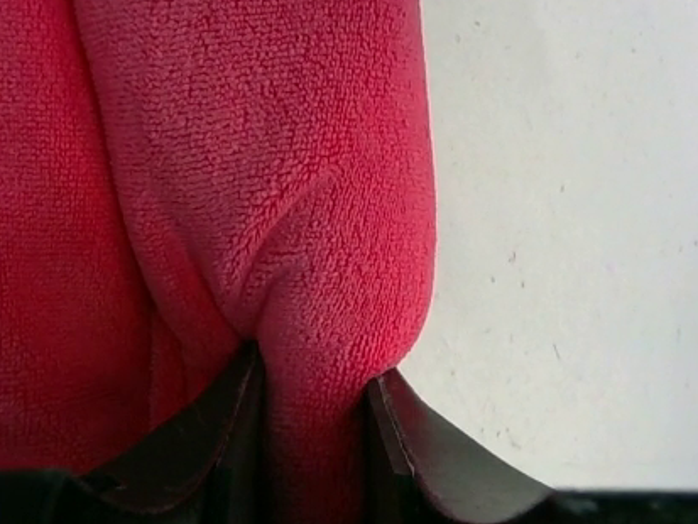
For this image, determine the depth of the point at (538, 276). 0.319 metres.
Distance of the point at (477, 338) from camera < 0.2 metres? No.
